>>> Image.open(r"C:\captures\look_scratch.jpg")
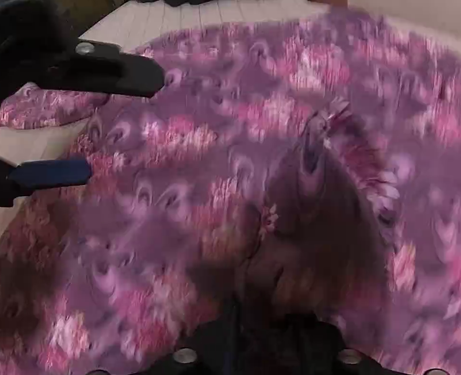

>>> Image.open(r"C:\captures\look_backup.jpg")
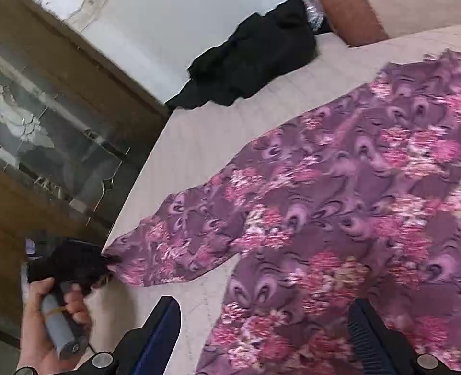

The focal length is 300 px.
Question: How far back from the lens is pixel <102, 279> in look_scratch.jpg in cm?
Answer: 16.3

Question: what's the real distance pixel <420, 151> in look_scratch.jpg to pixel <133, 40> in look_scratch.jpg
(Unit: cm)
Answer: 45.7

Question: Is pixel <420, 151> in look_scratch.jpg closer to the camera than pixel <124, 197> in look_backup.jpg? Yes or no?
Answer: Yes.

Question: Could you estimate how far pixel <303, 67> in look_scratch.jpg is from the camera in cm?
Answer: 25.4

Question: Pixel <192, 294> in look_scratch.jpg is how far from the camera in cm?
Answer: 14.9

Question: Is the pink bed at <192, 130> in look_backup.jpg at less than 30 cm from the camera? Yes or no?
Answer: No.

